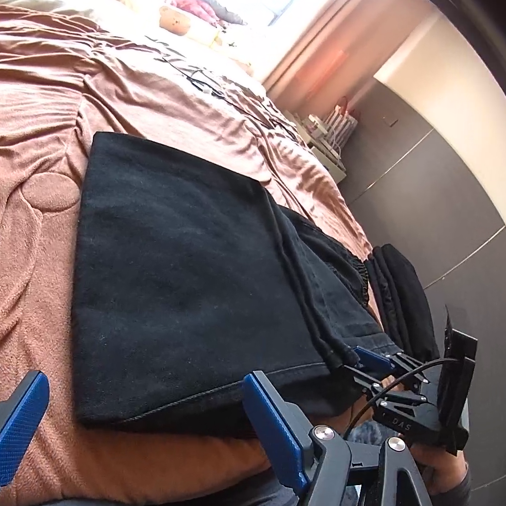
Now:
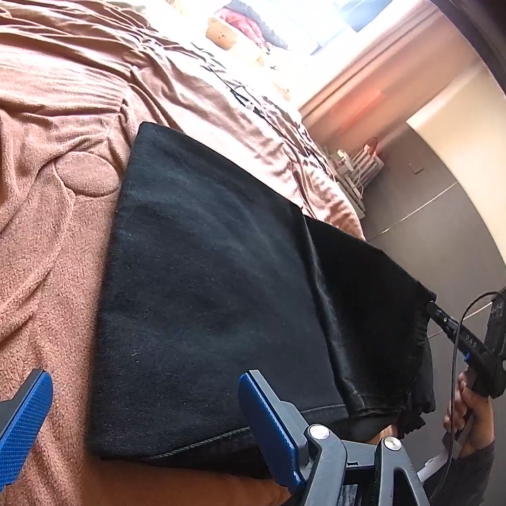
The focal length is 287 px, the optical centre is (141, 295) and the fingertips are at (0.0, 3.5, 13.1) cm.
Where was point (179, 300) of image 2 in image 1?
[141, 287]
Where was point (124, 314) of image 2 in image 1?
[93, 307]
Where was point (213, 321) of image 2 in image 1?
[175, 301]
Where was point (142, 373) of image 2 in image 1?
[111, 352]
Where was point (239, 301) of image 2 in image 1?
[200, 280]
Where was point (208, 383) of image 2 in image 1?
[171, 355]
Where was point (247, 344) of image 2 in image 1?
[210, 317]
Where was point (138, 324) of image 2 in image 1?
[105, 313]
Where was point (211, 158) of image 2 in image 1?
[165, 153]
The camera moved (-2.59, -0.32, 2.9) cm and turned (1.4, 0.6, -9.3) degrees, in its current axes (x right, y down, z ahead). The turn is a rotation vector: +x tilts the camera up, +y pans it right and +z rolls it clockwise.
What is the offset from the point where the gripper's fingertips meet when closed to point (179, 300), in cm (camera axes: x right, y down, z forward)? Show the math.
Same point in image 1: (141, 287)
Lens distortion: small
Without the rotation = (141, 287) rotated by (-1.4, -0.6, 9.3) degrees = (139, 294)
Disparity in x = 139 - 179 = -40 px
Pixels from centre = 139 - 141 = -2 px
Depth = (focal length · move right - pixels from centre · move ahead) / disparity = (287 · (-2.59) - (-2) · 2.9) / (-40) = (-743.33 - (-5.8)) / (-40) = -737.53 / (-40) = 18.4 cm
Right of the camera = (x - centre x) · depth / focal length = (179 - 141) · 18.4 / 287 = 2.4 cm
Down from the camera = (y - centre y) · depth / focal length = (300 - 295) · 18.4 / 287 = 0.3 cm
From the fingertips = (right, down, depth) - fingertips = (2.4, 0.3, 18.4) - (0.0, 3.5, 13.1) = (2.4, -3.2, 5.3) cm
Between the fingers? no
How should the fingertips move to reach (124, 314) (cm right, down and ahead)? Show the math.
Same point in image 1: (93, 307)
Lens distortion: small
Without the rotation = (93, 307) rotated by (-1.4, -0.6, 9.3) degrees = (88, 306)
Disparity in x = 88 - 124 = -36 px
Pixels from centre = 88 - 141 = -53 px
Depth = (focal length · move right - pixels from centre · move ahead) / disparity = (287 · (-2.59) - (-53) · 2.9) / (-36) = (-743.33 - (-153.7)) / (-36) = -589.63 / (-36) = 16.4 cm
Right of the camera = (x - centre x) · depth / focal length = (124 - 141) · 16.4 / 287 = -1.0 cm
Down from the camera = (y - centre y) · depth / focal length = (314 - 295) · 16.4 / 287 = 1.1 cm
From the fingertips = (right, down, depth) - fingertips = (-1.0, 1.1, 16.4) - (0.0, 3.5, 13.1) = (-1.0, -2.4, 3.3) cm
Between the fingers? no
